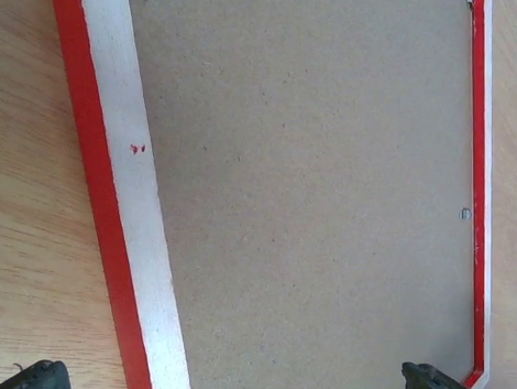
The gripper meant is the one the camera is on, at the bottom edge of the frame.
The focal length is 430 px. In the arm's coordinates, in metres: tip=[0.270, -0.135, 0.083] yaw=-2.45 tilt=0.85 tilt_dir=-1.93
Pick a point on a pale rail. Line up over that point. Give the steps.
Pale rail: pixel (142, 248)
Going straight down, the gripper lands at: (82, 318)
Gap right in the picture ~ 0.015 m
Gap up in the picture ~ 0.024 m
Picture right, in the arm's axes = (cos(yaw), sin(yaw)) = (cos(-2.45), sin(-2.45)) = (-0.770, -0.638)
Picture up, in the arm's axes = (-sin(yaw), cos(yaw)) = (0.638, -0.770)
Move = gap right * picture right + gap up * picture up = 0.015 * (-0.770, -0.638) + 0.024 * (0.638, -0.770) = (0.004, -0.028) m
Goal = tip + move = (0.270, -0.135) + (0.004, -0.028) = (0.274, -0.163) m
Length of the move = sqrt(0.004**2 + (-0.028)**2) = 0.028 m
Lined up before the move (within 0.02 m)? 0.028 >= 0.02, so no
